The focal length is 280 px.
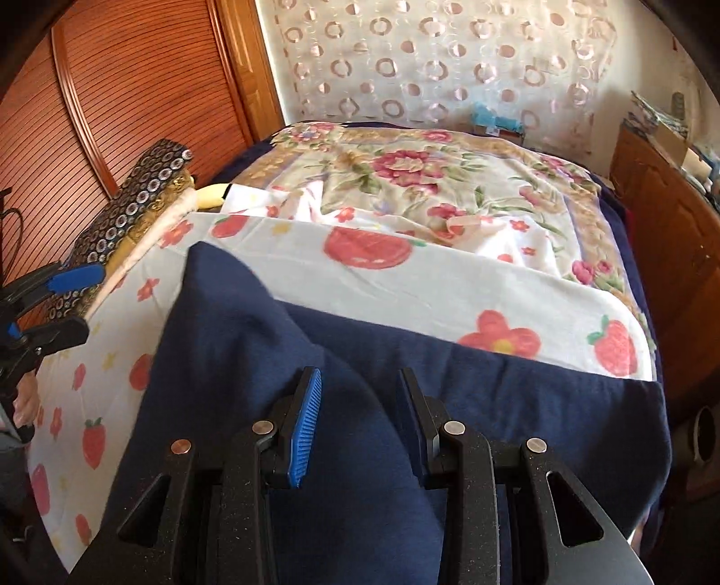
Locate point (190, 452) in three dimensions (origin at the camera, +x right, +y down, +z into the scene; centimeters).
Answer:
(-4.8, 4.1, 6.1)

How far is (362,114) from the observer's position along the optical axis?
1.583 metres

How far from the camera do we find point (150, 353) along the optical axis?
0.184m

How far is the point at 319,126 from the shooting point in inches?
42.60

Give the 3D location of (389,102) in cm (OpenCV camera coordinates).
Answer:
(20.6, -133.7, 144.8)

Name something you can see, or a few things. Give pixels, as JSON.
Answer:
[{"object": "navy garment", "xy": [405, 360]}]

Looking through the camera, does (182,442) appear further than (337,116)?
No

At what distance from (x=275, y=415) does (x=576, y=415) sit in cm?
15.0

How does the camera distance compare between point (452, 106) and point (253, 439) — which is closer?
point (253, 439)

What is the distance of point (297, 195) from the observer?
1.874 feet

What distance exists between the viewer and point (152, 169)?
9.49 inches

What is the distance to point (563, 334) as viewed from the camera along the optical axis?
145 mm

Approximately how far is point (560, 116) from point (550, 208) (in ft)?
3.702

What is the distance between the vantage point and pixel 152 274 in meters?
0.250

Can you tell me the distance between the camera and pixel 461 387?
135mm

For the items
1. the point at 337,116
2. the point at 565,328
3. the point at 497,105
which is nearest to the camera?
the point at 565,328

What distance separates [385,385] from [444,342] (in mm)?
43

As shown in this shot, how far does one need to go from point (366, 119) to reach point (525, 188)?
4.557 ft
